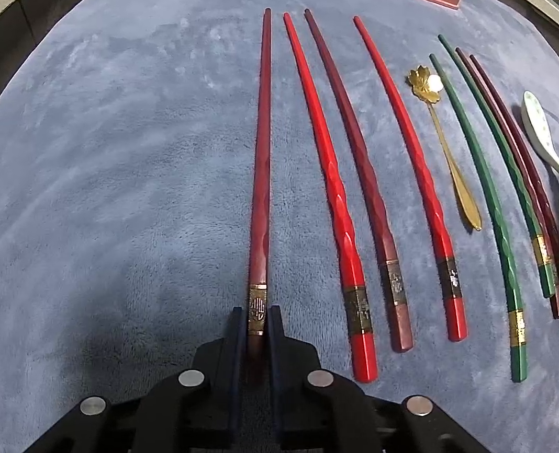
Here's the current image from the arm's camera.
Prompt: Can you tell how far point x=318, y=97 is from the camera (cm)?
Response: 17.4cm

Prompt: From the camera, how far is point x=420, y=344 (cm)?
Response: 12.7cm

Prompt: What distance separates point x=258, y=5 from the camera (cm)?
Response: 21.2cm

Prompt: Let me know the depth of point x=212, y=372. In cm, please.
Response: 7.7cm

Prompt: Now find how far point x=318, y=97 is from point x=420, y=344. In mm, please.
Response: 140mm

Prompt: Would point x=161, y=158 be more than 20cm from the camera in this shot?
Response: no

